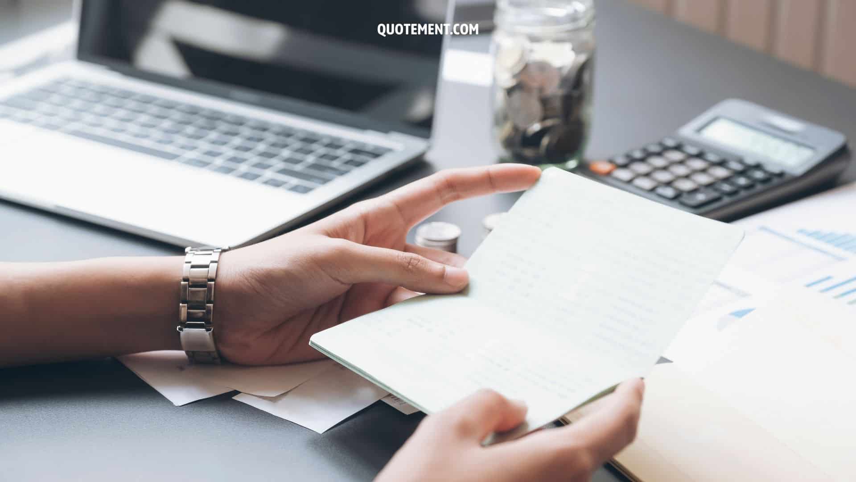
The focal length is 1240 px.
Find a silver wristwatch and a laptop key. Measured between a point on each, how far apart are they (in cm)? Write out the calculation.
Silver wristwatch: at (199, 305), depth: about 60.6 cm
Laptop key: at (123, 145), depth: about 78.4 cm
Difference in the image plane: about 12.2 cm
Depth difference = 78.4 - 60.6 = 17.8 cm
Straight-line distance = sqrt(difference in the image plane^2 + depth difference^2) = sqrt(12.2^2 + 17.8^2) = 21.6 cm
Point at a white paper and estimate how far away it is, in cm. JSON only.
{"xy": [548, 303], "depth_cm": 57.6}
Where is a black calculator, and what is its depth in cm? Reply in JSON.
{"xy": [728, 160], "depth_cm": 74.9}
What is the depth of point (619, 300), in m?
0.57
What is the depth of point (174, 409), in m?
0.57
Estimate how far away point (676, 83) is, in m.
0.92
